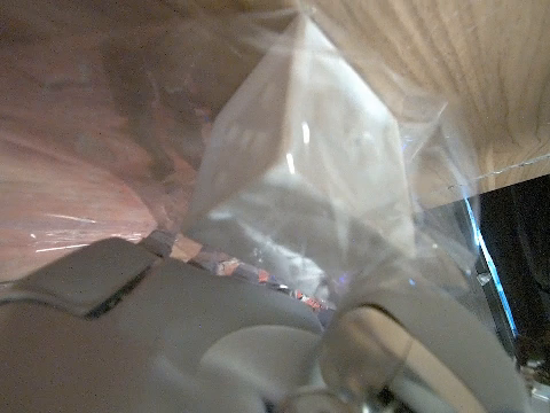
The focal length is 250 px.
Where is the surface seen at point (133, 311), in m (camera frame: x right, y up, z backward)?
(-0.031, -0.021, -0.054)

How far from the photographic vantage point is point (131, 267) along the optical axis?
0.208 ft

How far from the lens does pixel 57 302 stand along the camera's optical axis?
0.05m

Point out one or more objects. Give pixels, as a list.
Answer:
- small box [308,162]

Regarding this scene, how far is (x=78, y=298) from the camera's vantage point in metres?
0.05

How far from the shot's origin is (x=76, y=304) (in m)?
0.05

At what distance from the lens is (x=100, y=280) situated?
0.06 m

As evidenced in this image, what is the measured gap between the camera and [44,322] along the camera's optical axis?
0.05 metres

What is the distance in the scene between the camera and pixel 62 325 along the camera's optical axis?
4.8cm

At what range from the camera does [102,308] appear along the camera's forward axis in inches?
2.15

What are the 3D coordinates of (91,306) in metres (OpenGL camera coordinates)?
(-0.040, -0.020, -0.052)
